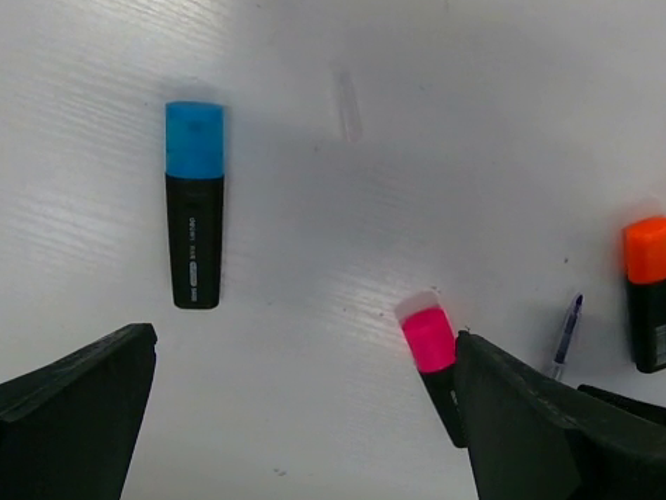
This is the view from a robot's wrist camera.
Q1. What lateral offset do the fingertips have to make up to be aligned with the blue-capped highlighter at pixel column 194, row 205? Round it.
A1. 6cm to the left

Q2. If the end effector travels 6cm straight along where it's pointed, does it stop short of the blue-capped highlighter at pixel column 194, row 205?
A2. Yes

